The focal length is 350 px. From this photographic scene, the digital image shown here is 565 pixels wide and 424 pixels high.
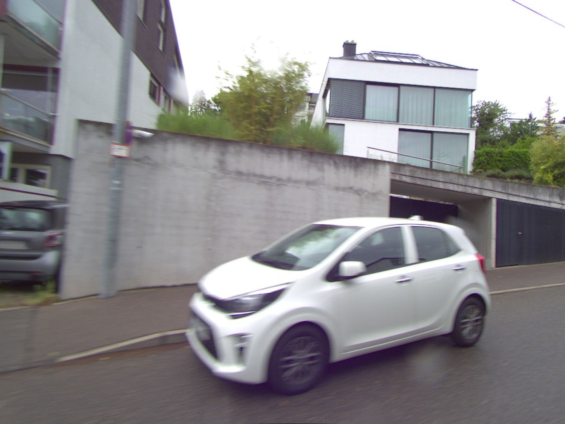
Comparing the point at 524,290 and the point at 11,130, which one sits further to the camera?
the point at 11,130

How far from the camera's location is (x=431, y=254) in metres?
3.93

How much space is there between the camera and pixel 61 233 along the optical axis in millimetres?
5633

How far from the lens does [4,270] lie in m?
5.83

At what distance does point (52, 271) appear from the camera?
5.98 meters

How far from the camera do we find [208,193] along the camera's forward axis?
6843 mm

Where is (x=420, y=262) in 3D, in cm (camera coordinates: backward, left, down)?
(-454, -184, 64)

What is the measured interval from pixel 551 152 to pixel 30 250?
69.3 ft

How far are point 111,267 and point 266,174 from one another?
11.2 ft

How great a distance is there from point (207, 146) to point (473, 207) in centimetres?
987

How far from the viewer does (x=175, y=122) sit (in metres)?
7.65

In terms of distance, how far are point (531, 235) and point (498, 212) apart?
6.90 feet

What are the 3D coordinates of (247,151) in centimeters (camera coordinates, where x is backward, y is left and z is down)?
(-730, 72, -122)

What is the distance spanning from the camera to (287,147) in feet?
25.5

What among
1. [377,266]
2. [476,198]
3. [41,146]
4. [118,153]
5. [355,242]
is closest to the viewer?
[355,242]

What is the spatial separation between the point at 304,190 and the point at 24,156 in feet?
27.3

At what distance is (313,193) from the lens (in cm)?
810

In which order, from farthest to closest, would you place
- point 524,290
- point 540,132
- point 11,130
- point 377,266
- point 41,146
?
point 540,132 → point 41,146 → point 11,130 → point 524,290 → point 377,266

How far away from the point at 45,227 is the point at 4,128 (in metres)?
4.33

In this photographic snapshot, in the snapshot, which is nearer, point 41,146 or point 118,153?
point 118,153

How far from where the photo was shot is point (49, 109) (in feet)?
33.5

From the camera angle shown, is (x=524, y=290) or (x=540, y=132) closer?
(x=524, y=290)

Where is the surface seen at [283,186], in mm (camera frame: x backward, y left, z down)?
(-7680, -36, -552)
